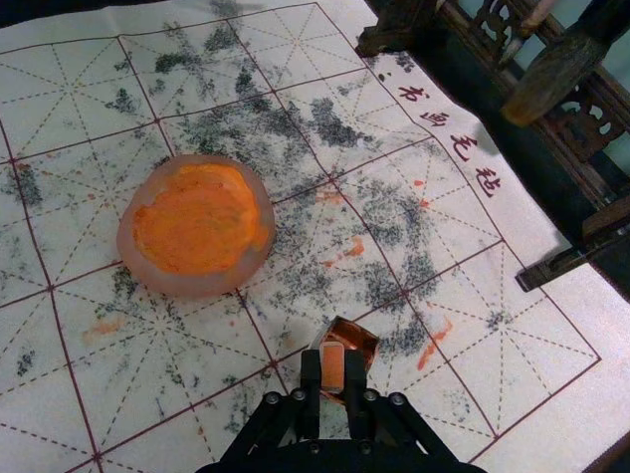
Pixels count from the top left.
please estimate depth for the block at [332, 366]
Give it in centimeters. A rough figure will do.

15 cm

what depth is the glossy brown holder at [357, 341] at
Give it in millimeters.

203 mm

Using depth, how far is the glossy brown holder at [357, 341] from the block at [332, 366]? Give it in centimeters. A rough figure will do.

5 cm

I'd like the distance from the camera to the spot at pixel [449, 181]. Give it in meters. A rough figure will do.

0.31 m

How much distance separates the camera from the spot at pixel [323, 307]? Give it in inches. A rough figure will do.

10 in

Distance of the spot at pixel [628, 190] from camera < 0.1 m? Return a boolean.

false

